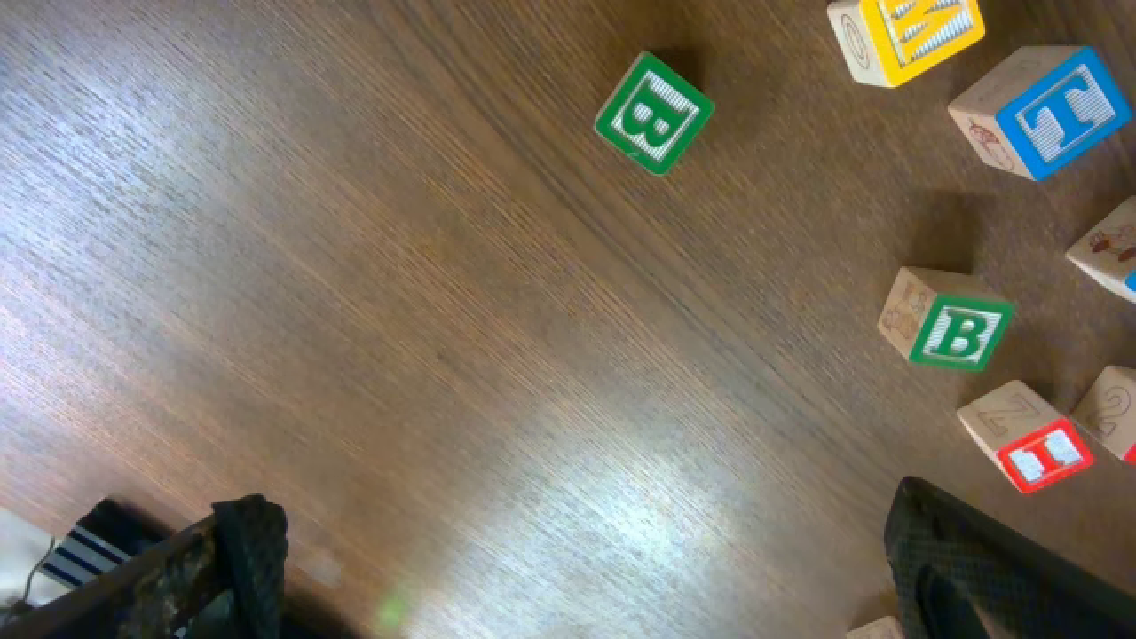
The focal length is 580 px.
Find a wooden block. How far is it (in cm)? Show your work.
Location: (1042, 107)
Opposite edges: (1005, 58), (1074, 157)
Size in pixels = √((1074 − 1005)² + (157 − 58)²) = 121 px
Real size ≈ 4.1 cm
Distance from the camera = focal length × real size ÷ size in pixels = 580 × 4.1 ÷ 121 = 19.7 cm
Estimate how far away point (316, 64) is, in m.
0.222
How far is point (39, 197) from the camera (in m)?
0.256
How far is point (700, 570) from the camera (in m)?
0.324
